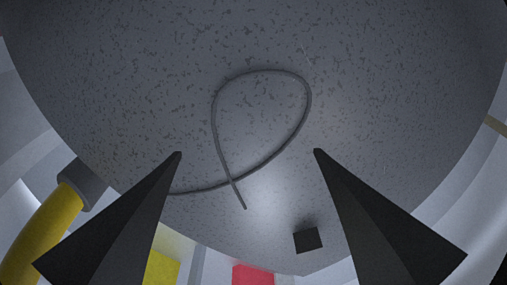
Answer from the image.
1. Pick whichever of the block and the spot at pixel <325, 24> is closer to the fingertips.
The spot at pixel <325, 24>
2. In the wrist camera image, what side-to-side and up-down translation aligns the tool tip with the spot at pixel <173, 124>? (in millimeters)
68mm to the left, then 3mm up
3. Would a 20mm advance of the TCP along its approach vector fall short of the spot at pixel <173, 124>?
Yes
